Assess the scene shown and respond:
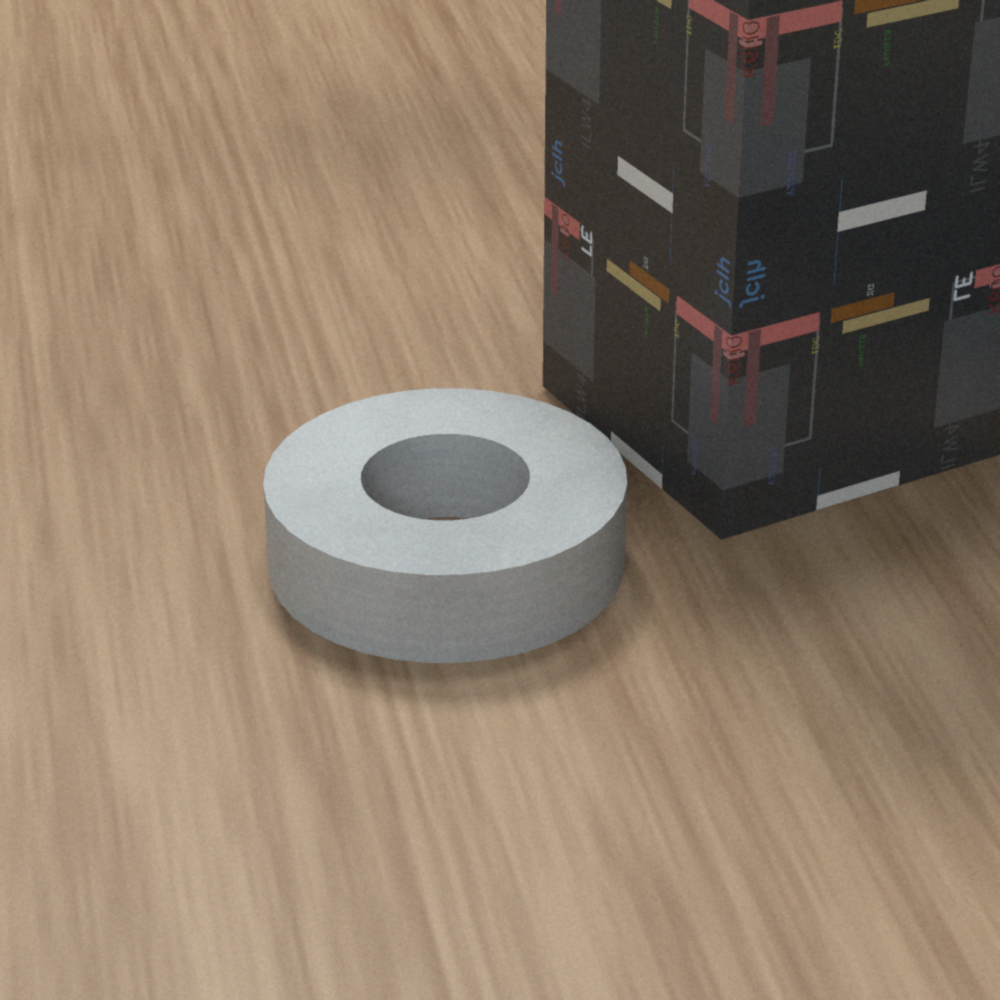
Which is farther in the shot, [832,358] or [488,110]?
[488,110]

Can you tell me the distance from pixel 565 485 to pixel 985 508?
89 millimetres

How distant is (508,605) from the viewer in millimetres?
452

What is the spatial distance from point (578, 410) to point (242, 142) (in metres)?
0.169

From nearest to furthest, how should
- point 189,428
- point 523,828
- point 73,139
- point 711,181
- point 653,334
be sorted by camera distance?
point 523,828, point 711,181, point 653,334, point 189,428, point 73,139

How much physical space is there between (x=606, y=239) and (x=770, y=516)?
2.51 inches

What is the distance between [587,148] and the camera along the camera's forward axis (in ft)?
1.635

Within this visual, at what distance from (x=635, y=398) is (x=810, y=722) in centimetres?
9.3

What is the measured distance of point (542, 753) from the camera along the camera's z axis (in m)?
0.433

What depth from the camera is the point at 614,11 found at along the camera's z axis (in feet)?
1.559

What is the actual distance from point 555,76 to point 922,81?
0.078 metres

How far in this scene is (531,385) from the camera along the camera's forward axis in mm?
545

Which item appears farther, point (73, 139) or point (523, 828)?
point (73, 139)

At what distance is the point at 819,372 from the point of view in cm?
48.3

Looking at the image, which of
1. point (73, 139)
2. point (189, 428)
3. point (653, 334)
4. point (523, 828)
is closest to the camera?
point (523, 828)

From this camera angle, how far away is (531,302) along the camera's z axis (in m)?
0.579

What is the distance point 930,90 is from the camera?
463 mm

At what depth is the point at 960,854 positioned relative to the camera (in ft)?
1.346

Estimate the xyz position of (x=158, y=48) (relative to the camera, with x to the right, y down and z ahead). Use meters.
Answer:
(-0.097, -0.128, 0.714)

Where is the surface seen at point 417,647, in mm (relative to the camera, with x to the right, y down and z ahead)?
(-15, 27, 455)

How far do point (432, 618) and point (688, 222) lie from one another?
0.089m

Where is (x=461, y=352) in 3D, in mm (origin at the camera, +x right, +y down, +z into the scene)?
(-9, -33, 558)
